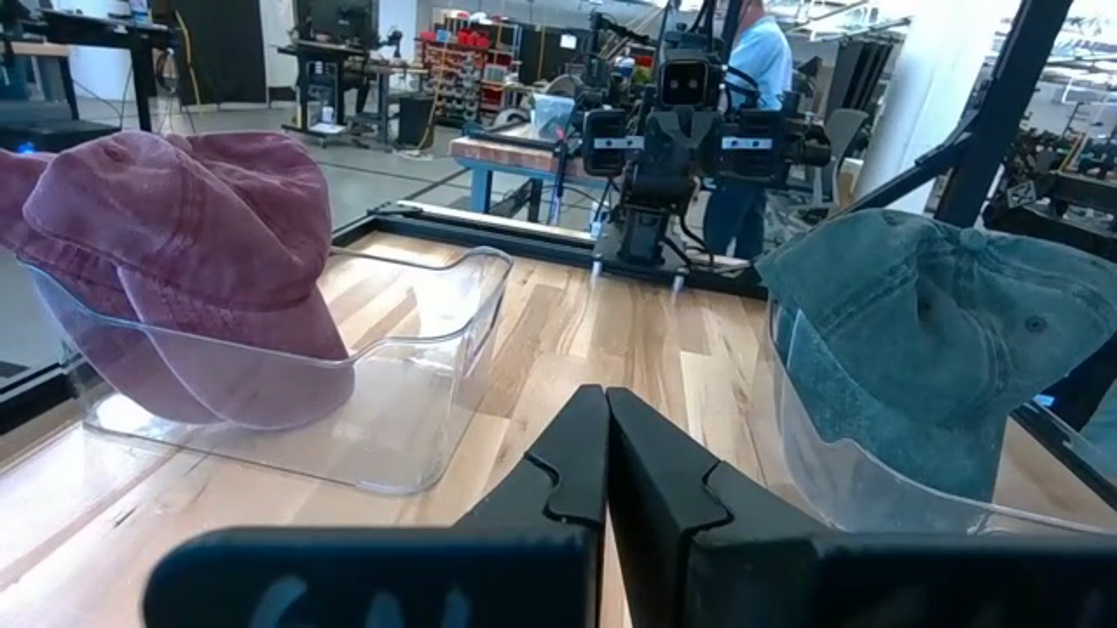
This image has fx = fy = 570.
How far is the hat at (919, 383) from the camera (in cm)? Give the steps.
True size ≈ 15.7 cm
Edges: (901, 473), (951, 227)
Apparent size = sqrt((951 - 901)^2 + (473 - 227)^2) = 251 px
Distance from the camera = focal length * true size / apparent size = 570 * 15.7 / 251 = 35.7 cm
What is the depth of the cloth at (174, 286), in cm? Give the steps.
True size ≈ 14.7 cm
Edges: (155, 137), (189, 393)
Apparent size = sqrt((189 - 155)^2 + (393 - 137)^2) = 258 px
Distance from the camera = focal length * true size / apparent size = 570 * 14.7 / 258 = 32.5 cm
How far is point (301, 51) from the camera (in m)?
4.38
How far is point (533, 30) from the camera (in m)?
4.19
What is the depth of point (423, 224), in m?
0.86
